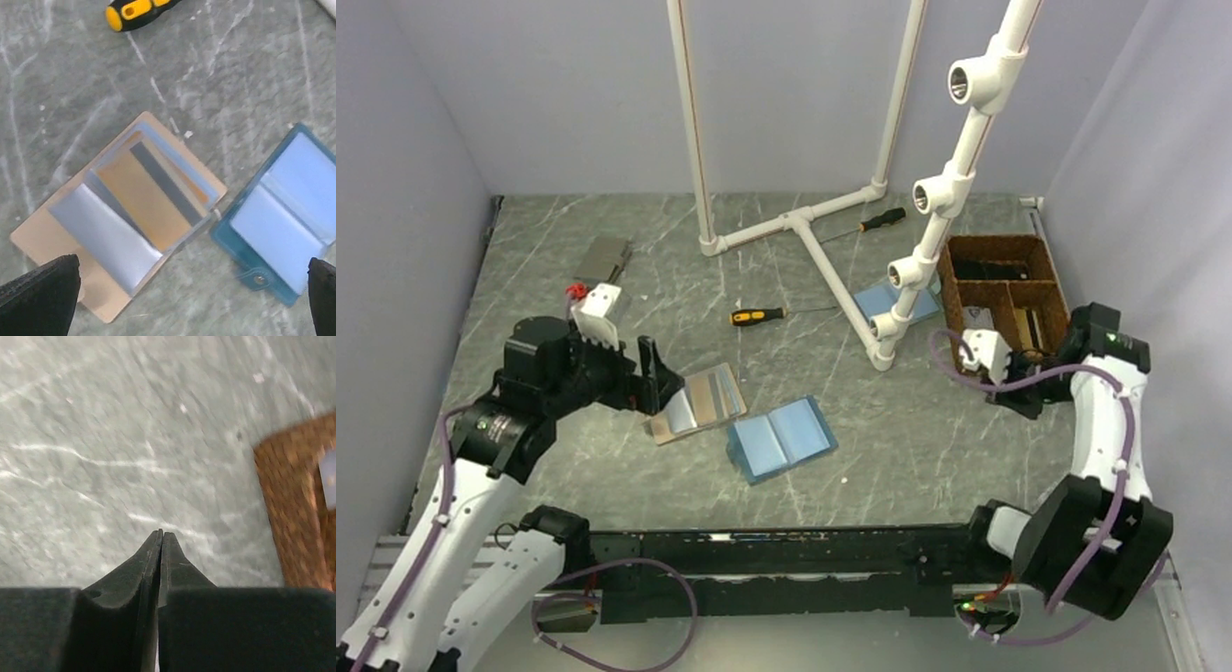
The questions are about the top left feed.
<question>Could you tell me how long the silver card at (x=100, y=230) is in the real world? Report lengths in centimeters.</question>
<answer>Around 9.0 cm</answer>
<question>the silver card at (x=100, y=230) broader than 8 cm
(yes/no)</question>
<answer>No</answer>
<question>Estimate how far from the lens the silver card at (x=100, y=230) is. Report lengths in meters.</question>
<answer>Around 0.325 m</answer>
